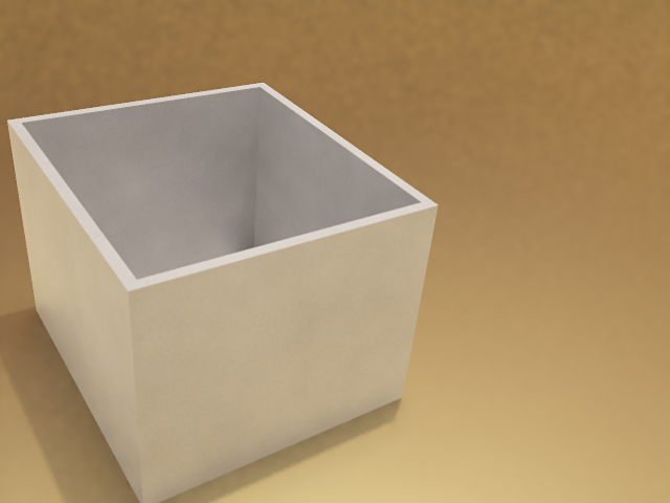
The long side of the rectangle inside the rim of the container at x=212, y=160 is 97mm.
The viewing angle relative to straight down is 57°.
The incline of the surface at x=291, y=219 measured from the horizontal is 90°.
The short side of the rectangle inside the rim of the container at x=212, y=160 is 87mm.
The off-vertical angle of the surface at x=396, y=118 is 90°.
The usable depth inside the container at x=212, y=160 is 73mm.
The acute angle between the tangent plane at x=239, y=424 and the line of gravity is 0°.
